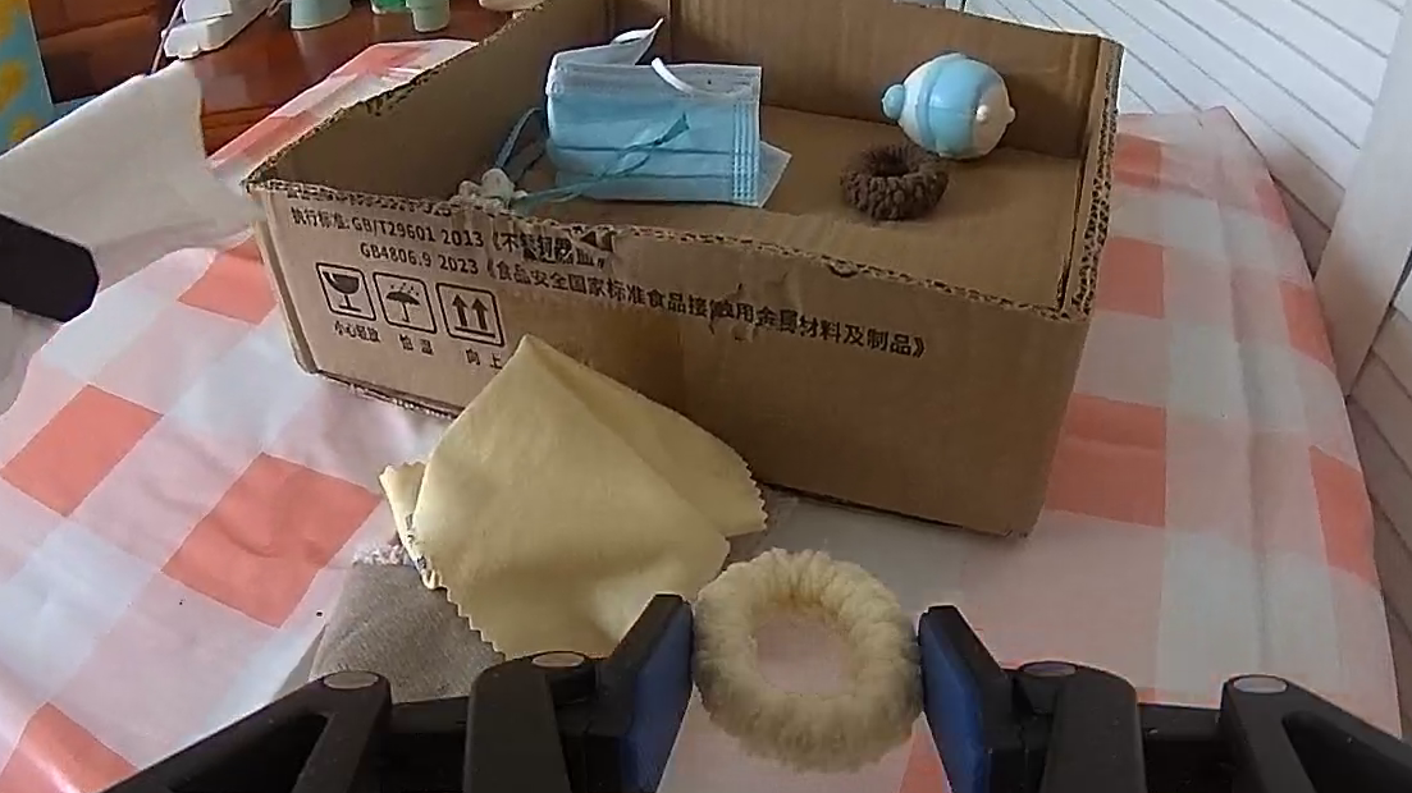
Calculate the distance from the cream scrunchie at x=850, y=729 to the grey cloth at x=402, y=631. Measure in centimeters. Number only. 13.0
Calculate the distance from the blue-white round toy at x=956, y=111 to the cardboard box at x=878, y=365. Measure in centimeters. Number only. 20.1
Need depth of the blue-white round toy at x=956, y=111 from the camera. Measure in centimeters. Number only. 38.9
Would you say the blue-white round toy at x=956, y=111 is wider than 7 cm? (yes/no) no
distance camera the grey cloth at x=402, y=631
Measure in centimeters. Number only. 20.6
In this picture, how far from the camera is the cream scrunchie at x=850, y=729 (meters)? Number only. 0.126
